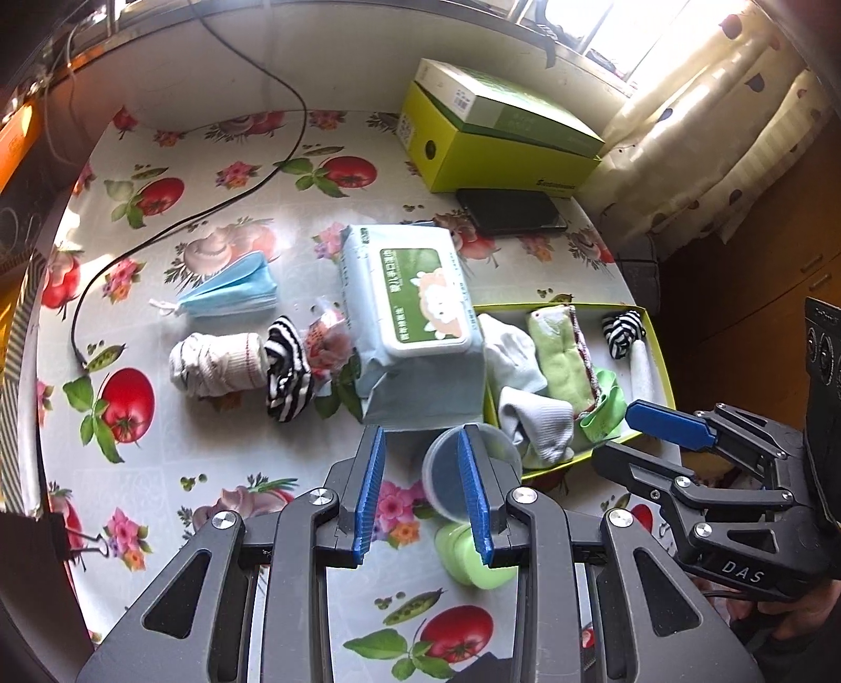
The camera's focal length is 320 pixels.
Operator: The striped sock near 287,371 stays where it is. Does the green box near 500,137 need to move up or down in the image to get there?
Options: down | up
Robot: down
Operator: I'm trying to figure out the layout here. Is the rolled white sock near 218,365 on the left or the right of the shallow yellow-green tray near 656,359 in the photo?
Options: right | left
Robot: left
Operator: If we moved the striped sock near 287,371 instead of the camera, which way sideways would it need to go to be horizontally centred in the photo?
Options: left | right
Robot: right
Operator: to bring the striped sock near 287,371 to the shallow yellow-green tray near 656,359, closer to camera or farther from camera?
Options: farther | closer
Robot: farther
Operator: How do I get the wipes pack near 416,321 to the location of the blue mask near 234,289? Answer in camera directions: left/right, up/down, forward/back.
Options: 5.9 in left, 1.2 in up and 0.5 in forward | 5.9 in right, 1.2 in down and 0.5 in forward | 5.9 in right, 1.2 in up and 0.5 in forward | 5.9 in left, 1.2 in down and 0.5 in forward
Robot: 5.9 in left, 1.2 in up and 0.5 in forward
